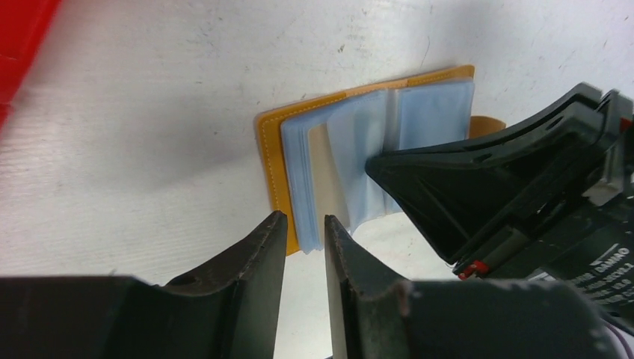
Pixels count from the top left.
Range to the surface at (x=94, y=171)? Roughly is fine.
0.15 m, roughly.
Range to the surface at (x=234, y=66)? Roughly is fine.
0.16 m, roughly.
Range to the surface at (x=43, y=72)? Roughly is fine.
0.12 m, roughly.
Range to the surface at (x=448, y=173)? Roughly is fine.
0.18 m, roughly.
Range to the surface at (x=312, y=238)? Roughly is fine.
0.23 m, roughly.
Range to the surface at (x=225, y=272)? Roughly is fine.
0.08 m, roughly.
